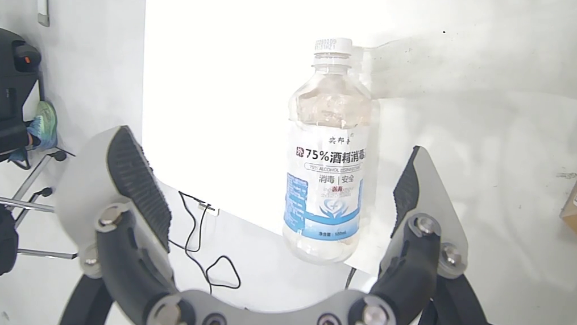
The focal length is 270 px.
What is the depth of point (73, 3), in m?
1.267
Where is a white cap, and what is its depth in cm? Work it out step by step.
Position in the image: (324, 45)
Endpoints: (315, 46), (352, 46)
Span in the image = 352 - 315 = 37 px
Actual span ≈ 2.7 cm
Distance = focal length × actual span / span in the image = 270 × 2.7 / 37 = 19.7 cm
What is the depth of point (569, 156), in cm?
18.4
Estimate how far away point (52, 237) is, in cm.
177.9
